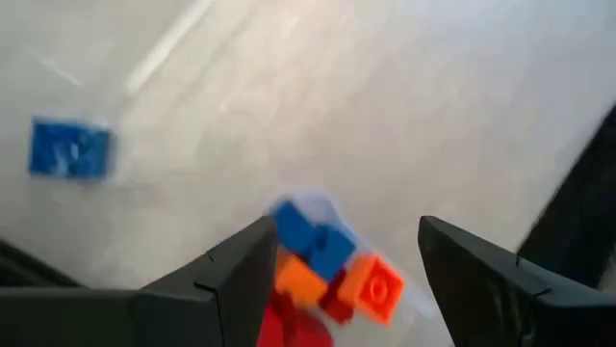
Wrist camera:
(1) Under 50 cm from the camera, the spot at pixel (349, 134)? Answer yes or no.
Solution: yes
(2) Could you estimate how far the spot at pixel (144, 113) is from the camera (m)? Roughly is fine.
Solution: Estimated at 0.20 m.
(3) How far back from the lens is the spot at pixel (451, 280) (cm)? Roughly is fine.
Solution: Its depth is about 8 cm.
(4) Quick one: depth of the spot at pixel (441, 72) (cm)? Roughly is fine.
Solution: Maybe 26 cm.
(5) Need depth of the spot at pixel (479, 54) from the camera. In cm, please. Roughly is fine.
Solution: Roughly 27 cm.
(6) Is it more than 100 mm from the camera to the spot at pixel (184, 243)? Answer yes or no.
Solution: yes
